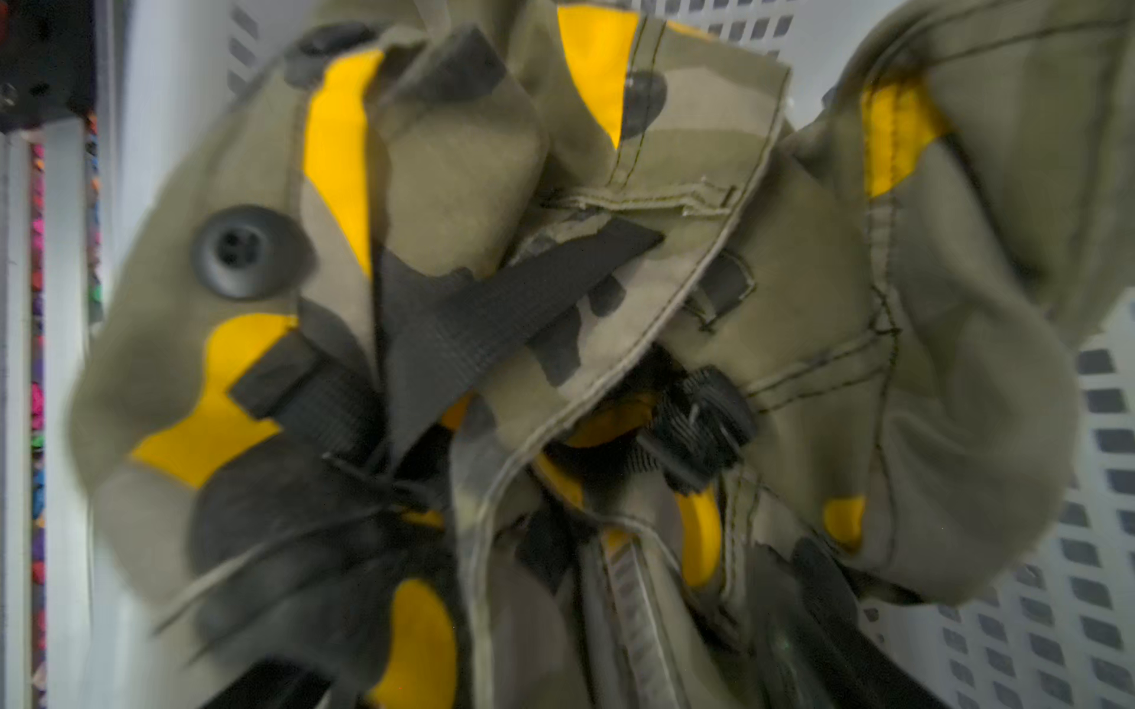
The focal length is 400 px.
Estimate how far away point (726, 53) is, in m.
0.114
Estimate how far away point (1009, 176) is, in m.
0.076
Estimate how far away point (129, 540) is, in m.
0.067
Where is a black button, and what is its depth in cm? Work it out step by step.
Pixel: (254, 254)
Edge pixels: (235, 206), (265, 297)
Size in the image = √((265 - 235)² + (297 - 206)²) = 96 px
Physical size ≈ 2.0 cm
Distance = focal length · physical size / size in the image = 400 · 2.0 / 96 = 8.3 cm
